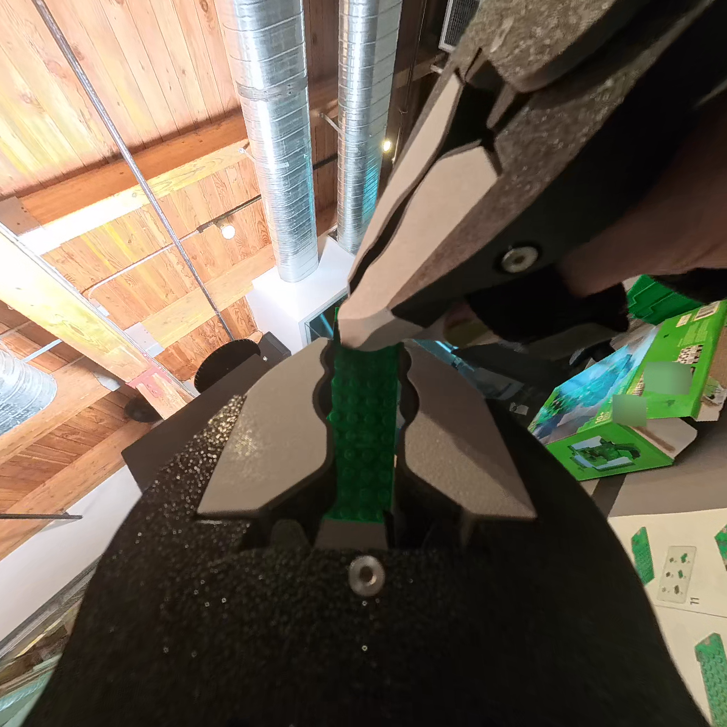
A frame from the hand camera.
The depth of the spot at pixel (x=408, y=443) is 0.08 m.
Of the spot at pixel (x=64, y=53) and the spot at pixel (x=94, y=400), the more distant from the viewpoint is the spot at pixel (x=94, y=400).
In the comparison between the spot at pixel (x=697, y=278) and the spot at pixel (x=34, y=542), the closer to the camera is the spot at pixel (x=697, y=278).
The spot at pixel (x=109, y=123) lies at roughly 1.53 m from the camera.
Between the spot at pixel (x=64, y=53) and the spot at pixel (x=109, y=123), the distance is 0.26 m.
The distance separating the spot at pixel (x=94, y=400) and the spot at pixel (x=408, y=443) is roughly 3.44 m.
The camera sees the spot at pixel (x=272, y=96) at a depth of 1.86 m.
